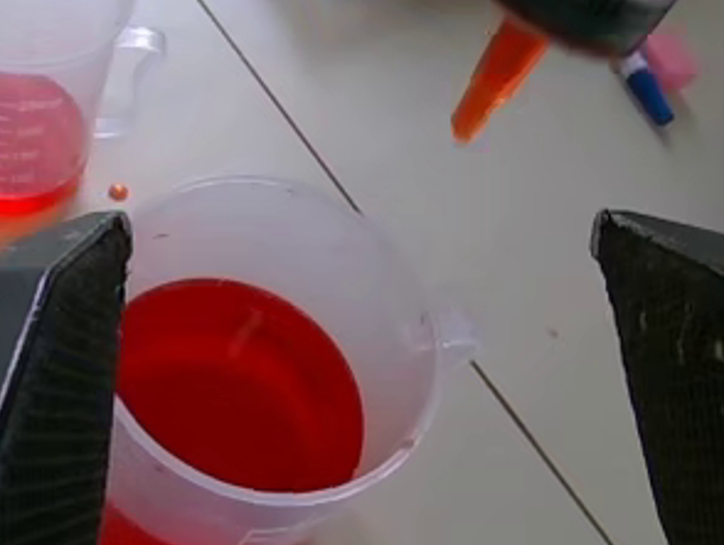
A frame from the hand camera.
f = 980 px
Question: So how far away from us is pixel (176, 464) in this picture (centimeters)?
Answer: 22.1 centimeters.

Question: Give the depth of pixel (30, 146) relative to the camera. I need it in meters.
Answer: 0.323 meters.

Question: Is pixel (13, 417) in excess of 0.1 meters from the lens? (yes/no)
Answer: No.

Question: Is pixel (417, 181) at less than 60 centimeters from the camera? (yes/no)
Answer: Yes.

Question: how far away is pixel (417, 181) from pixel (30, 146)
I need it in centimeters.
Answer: 17.9 centimeters.

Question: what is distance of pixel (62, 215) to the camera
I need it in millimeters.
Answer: 363 millimeters.

